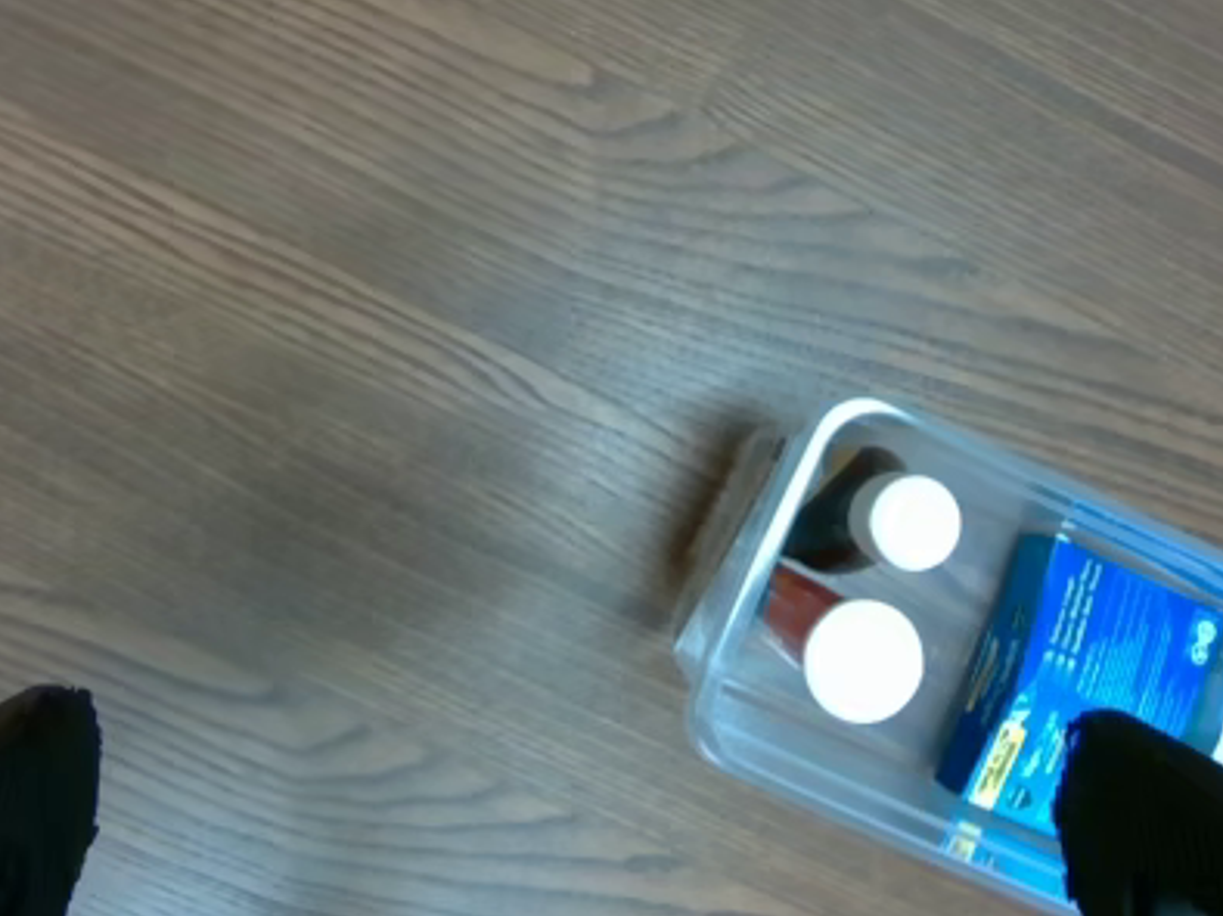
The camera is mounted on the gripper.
### Looking at the picture, what's the actual width of the white cap at [864, 647]? Give it in cm. A rough figure will do.
3 centimeters

